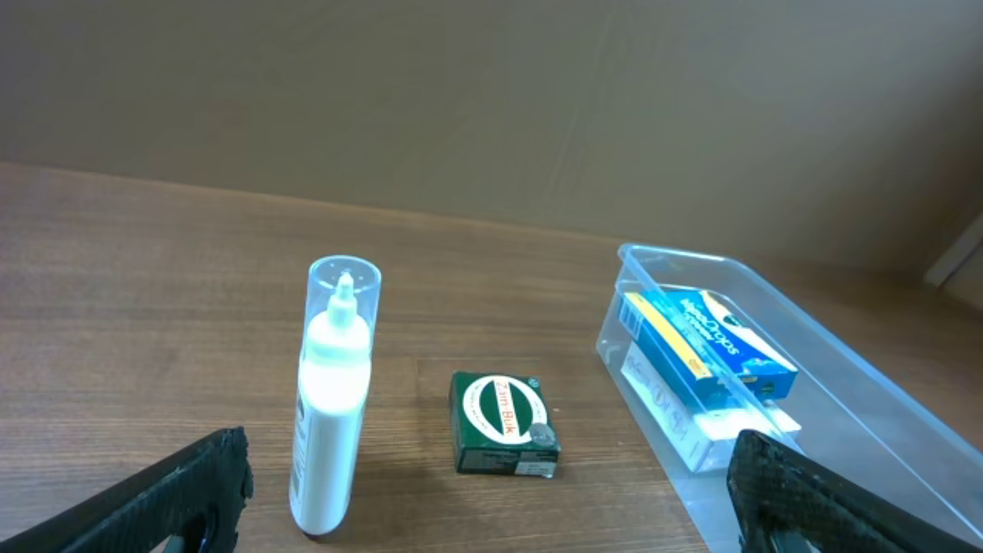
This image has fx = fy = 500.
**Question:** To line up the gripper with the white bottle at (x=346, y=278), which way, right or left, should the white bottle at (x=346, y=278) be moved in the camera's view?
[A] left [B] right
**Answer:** [B]

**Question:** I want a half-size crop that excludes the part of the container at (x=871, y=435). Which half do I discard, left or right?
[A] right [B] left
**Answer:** [A]

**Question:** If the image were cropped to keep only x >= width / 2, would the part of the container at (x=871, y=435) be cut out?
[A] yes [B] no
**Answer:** [B]

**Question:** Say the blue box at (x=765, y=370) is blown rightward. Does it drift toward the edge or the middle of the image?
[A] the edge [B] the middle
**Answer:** [A]

